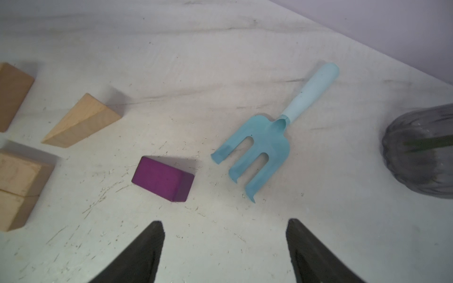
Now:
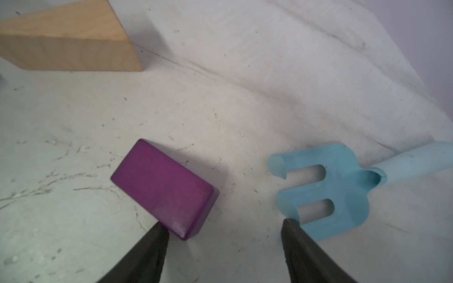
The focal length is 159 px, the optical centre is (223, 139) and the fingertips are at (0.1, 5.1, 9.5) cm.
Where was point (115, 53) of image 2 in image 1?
[104, 116]
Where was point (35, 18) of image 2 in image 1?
[64, 121]
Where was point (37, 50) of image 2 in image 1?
[70, 134]
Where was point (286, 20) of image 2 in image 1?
[193, 38]
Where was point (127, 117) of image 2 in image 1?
[125, 145]
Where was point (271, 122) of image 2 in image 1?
[208, 105]
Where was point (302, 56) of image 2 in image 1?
[213, 54]
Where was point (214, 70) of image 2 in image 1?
[161, 94]
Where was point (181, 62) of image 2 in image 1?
[140, 101]
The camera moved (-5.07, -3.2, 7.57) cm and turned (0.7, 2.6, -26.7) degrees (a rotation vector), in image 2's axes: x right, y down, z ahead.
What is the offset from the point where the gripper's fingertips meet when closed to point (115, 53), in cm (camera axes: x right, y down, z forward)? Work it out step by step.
Match in image 1: (104, 116)
Lens distortion: small, but non-square pixels can throw off triangulation
Estimated depth ≈ 9.5 cm
Right of the camera ≈ -6.5 cm
Down from the camera ≈ -4.7 cm
Offset = (right, down, depth) − fingertips = (-6.5, -4.7, 9.5) − (0.1, 5.1, 9.5) = (-6.6, -9.8, 0.0) cm
Is that point where the fingertips would close? no
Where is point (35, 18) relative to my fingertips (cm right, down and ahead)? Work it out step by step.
Match in image 1: (64, 121)
Lens distortion: small
Corrected for the turn = (64, 121) rotated by (-0.7, -2.6, 26.7) degrees = (76, 48)
Parallax in x = 76 − 35 = 41 px
Pixels from centre = 76 − 223 = -147 px
Depth = (focal length × move right − pixels from centre × move ahead) ÷ parallax = (159 × (-5.07) − (-147) × 7.57) ÷ 41 = (-806.13 − (-1112.79)) ÷ 41 = 306.66 ÷ 41 = 7.5 cm
Right of the camera ≈ -8.9 cm
Down from the camera ≈ -5.4 cm
Offset = (right, down, depth) − fingertips = (-8.9, -5.4, 7.5) − (0.1, 5.1, 9.5) = (-9.0, -10.5, -2.0) cm
Is that point where the fingertips would close? no
